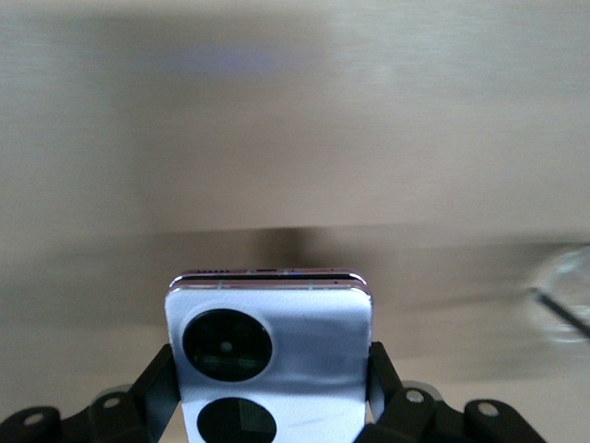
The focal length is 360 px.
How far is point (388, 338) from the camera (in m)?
0.206
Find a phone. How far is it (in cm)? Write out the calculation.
Location: (271, 353)
Endpoints: (174, 355), (368, 355)
Size in the image = 368 - 174 = 194 px
Real size ≈ 7.2 cm
Distance = focal length * real size / size in the image = 360 * 7.2 / 194 = 13.4 cm
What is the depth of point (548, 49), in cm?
14.3
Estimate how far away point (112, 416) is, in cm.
10.0
